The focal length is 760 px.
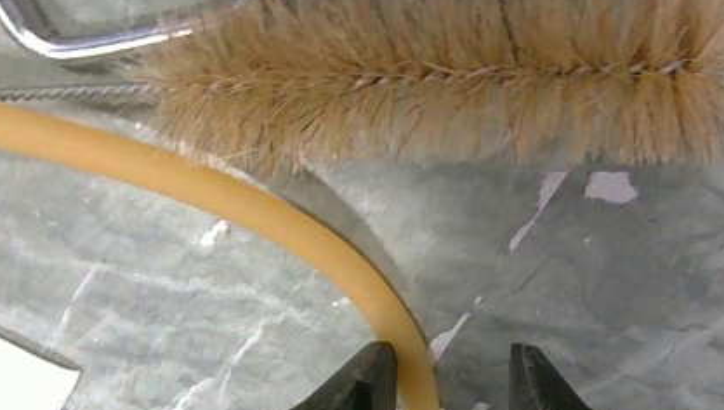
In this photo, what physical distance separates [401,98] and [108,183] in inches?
2.27

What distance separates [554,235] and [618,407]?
4.1cm

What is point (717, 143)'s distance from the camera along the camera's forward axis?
0.404 ft

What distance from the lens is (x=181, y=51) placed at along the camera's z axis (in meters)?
0.135

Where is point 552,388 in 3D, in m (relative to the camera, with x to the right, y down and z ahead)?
(0.029, 0.028, 0.110)

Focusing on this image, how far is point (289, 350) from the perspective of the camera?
0.155m

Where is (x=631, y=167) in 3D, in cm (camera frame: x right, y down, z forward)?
(4.8, -0.7, 12.9)

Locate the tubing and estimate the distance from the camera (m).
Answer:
(415, 391), 0.152 m

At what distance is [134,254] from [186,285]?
1.1 centimetres

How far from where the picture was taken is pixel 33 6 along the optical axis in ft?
0.454

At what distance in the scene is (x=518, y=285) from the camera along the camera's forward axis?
0.141m

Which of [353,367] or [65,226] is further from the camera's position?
[65,226]

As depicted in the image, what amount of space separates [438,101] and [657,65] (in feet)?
0.121

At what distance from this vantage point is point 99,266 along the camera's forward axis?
155mm

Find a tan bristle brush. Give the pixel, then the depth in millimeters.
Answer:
(460, 70), 127 millimeters

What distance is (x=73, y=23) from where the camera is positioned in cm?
13.8

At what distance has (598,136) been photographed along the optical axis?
5.02 inches

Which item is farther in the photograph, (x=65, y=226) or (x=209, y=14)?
(x=65, y=226)
